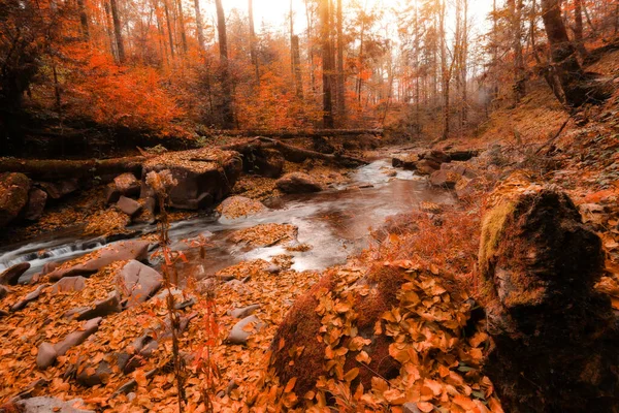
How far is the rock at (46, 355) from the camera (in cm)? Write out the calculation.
Endpoints: (44, 342), (44, 369)
Physical size ≈ 34.0 cm
Size in the image = 369 − 342 = 27 px
Focal length ≈ 300 px
Depth = focal length × physical size / size in the image = 300 × 34.0 / 27 = 377.8 cm
